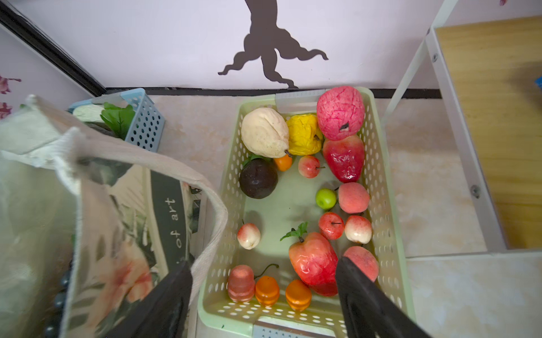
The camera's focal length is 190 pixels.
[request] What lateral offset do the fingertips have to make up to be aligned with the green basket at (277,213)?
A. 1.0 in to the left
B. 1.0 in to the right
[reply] B
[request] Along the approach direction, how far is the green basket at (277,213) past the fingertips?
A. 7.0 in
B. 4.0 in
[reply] A
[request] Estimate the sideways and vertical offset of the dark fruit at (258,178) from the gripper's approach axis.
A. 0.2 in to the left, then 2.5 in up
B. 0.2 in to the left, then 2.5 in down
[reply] B
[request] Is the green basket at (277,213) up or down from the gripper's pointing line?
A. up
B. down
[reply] B
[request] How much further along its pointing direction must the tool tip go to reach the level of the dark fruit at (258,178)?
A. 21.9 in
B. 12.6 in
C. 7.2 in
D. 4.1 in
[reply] C
